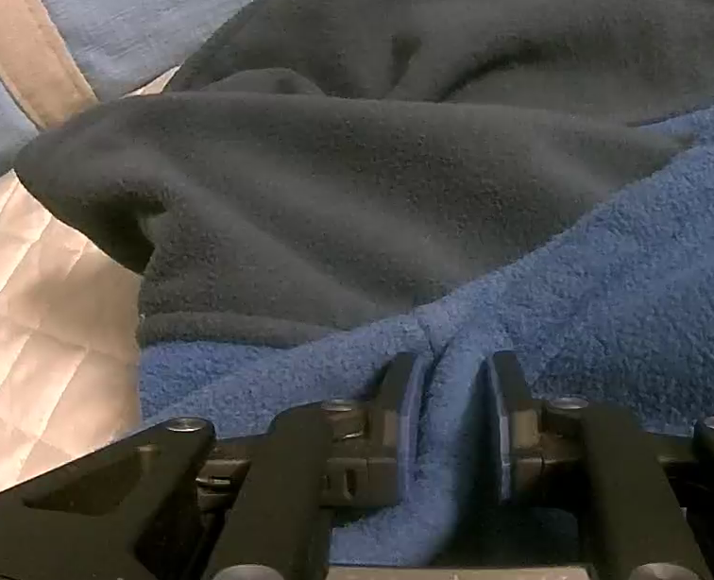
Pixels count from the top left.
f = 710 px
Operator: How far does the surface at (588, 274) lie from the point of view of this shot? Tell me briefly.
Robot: About 142 millimetres from the camera.
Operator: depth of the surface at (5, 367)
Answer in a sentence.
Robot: Its depth is about 297 millimetres.
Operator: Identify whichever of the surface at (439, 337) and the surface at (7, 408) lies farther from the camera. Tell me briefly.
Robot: The surface at (7, 408).
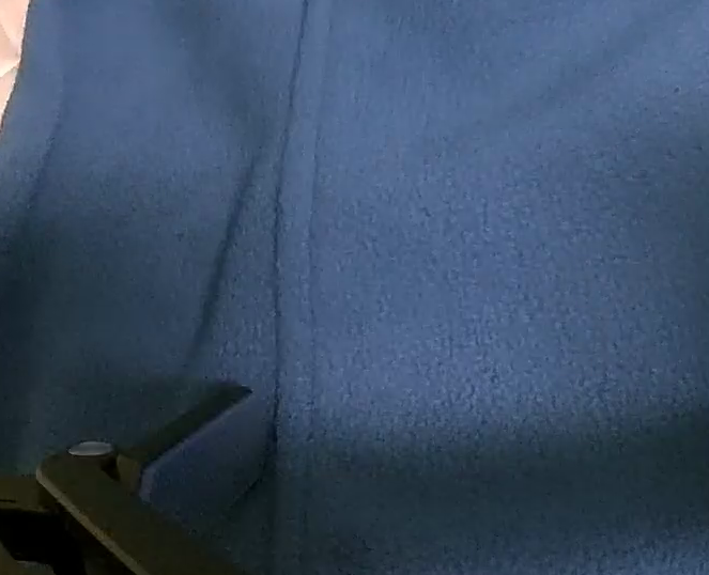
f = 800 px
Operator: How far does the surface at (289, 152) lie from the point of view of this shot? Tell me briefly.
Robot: About 170 millimetres from the camera.
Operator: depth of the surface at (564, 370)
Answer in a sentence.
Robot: Its depth is about 142 millimetres.
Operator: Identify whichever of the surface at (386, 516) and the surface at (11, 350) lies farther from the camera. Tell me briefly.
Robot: The surface at (11, 350).
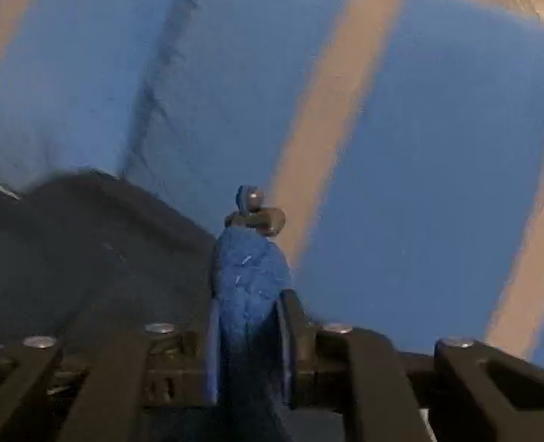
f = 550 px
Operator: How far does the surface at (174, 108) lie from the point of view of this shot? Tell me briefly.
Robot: About 498 millimetres from the camera.
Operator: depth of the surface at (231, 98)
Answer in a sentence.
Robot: Its depth is about 482 millimetres.
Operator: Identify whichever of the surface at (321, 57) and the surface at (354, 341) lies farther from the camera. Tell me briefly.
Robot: The surface at (321, 57).
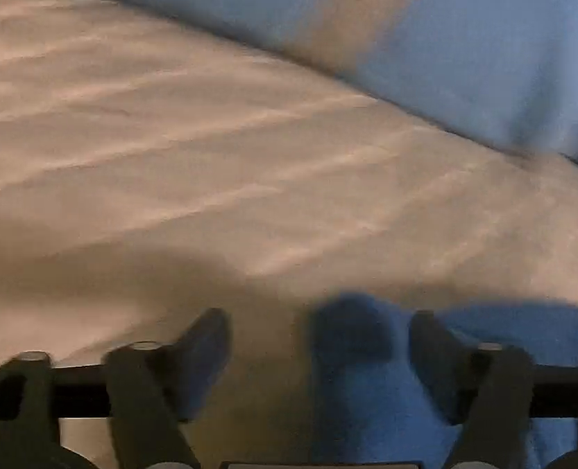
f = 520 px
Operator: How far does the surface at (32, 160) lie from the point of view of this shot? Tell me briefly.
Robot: About 235 millimetres from the camera.
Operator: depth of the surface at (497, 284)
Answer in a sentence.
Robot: Its depth is about 298 millimetres.
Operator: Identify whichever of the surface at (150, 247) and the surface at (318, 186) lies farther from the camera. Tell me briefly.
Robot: The surface at (318, 186).
